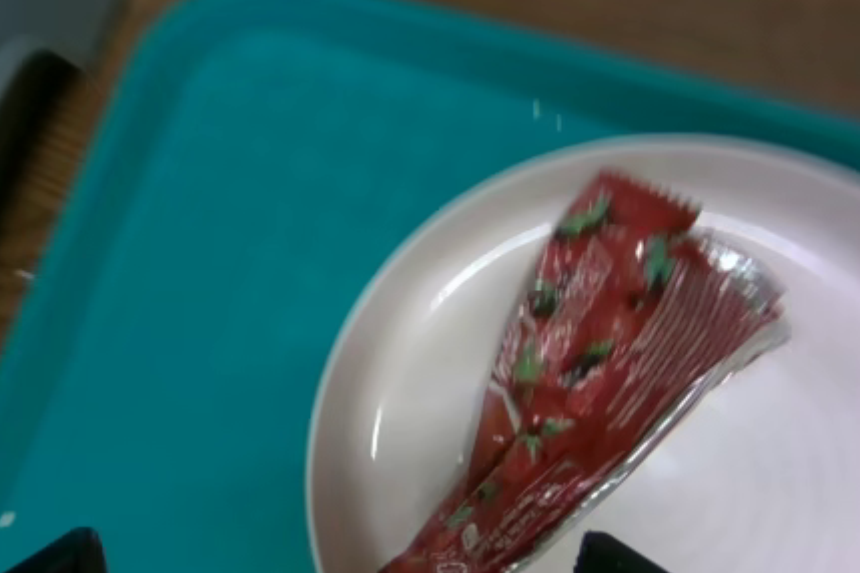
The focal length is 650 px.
Which way the wrapper @ [648, 309] moves to reach the plate @ [798, 501], left or right in the image: right.
Considering only the image's vertical axis, the way the plate @ [798, 501] lies from the wrapper @ [648, 309] is down.
